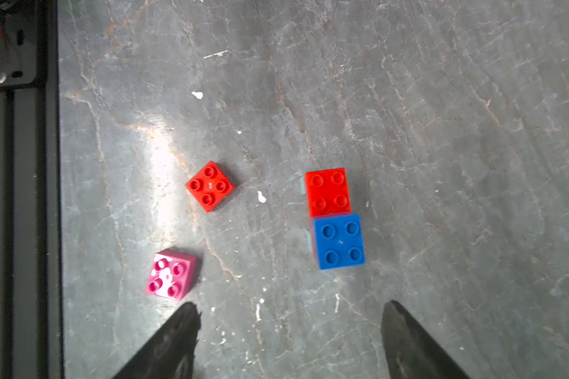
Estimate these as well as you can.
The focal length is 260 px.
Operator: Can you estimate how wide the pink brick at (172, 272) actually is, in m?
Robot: 0.034 m
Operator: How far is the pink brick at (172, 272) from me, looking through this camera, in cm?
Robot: 22.4 cm
